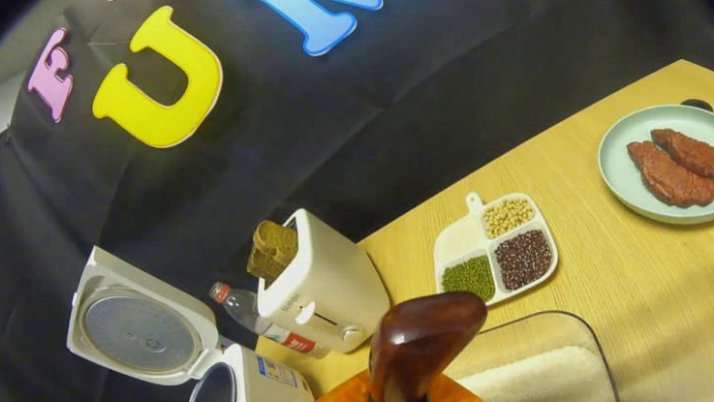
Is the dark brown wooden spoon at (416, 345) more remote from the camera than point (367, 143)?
nope
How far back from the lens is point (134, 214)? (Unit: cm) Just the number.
65
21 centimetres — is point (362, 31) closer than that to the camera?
nope
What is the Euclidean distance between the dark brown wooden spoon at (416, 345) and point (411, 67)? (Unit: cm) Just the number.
54
